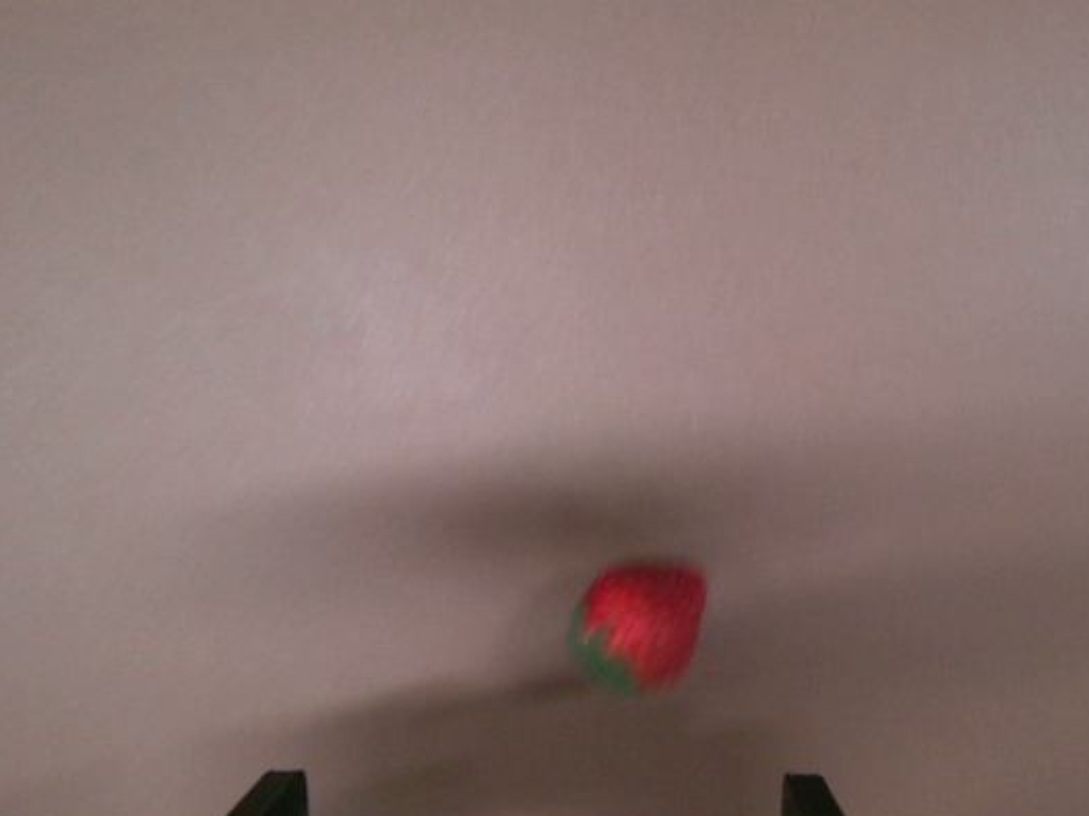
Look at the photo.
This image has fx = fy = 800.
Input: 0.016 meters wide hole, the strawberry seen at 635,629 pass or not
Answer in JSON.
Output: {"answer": false}
